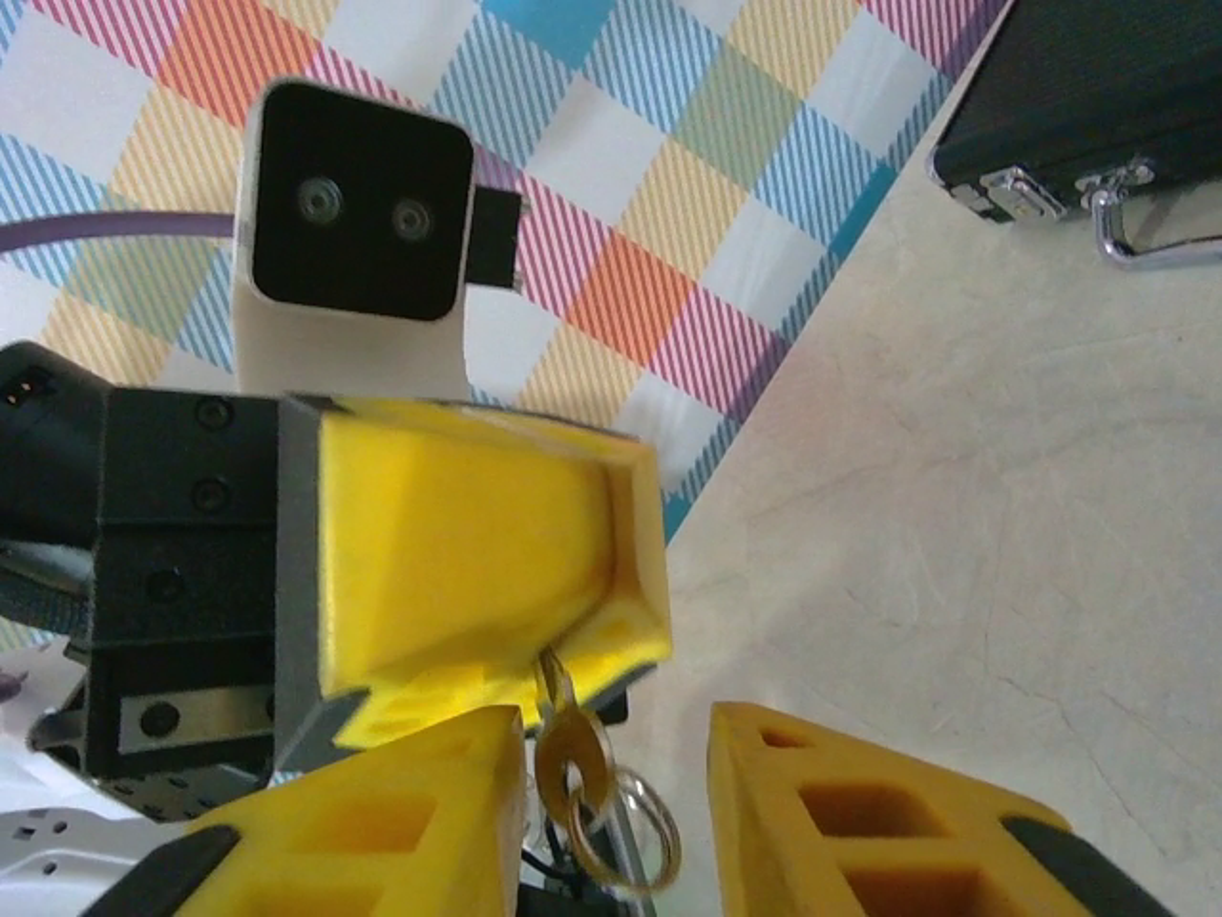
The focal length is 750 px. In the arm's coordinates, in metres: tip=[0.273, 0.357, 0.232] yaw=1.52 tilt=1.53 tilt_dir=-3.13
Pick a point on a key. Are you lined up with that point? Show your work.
Key: at (560, 763)
Spot straight below the gripper: (614, 744)
Gap right in the image ≈ -0.004 m
Gap up in the image ≈ -0.003 m
Image right, in the arm's axes = (cos(yaw), sin(yaw)) = (cos(1.52), sin(1.52)) = (0.051, 0.999)
Image up, in the arm's axes = (-sin(yaw), cos(yaw)) = (-0.999, 0.051)
Move = gap right × image right + gap up × image up = -0.004 × (0.051, 0.999) + (-0.003) × (-0.999, 0.051) = (0.003, -0.004) m
Target = tip + move = (0.273, 0.357) + (0.003, -0.004) = (0.276, 0.353) m
Distance to move = √(0.003² + (-0.004)²) = 0.005 m
Lined up (within 0.02 m)? 0.005 < 0.02, so yes
